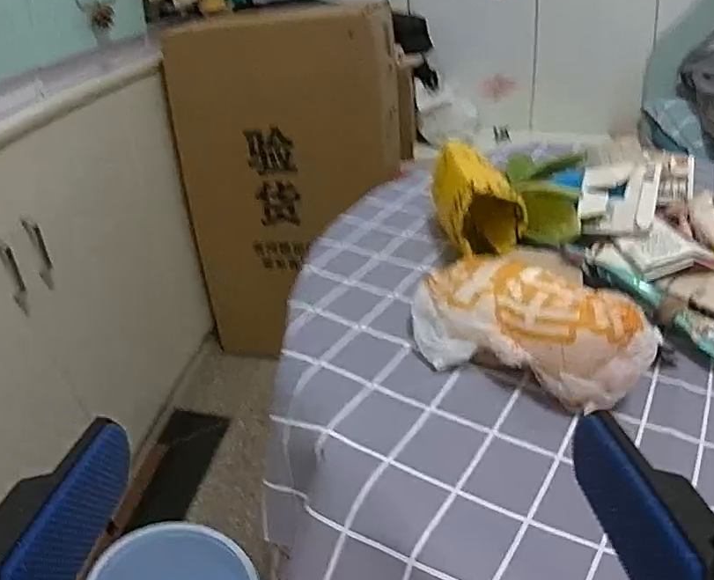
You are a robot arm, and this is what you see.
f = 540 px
(1) I'm checking: the spot at x=456, y=296 further than 40cm from the camera? Write 1 for yes and 0 for no.
Solution: 0
(2) Camera distance of the spot at x=548, y=539? Round it. Use a full sentence.
Solution: Along the camera's viewing axis, the spot at x=548, y=539 is 19cm out.
(3) How far from the camera would you say the spot at x=137, y=391 is? Round it. Tell me briefly.
Solution: Measured from the camera, the spot at x=137, y=391 is 104cm away.
(4) hey which is further back, the spot at x=186, y=502 or the spot at x=592, y=231
Use a full sentence.
Solution: Between the spot at x=592, y=231 and the spot at x=186, y=502, the one that lies farther from the camera is the spot at x=186, y=502.
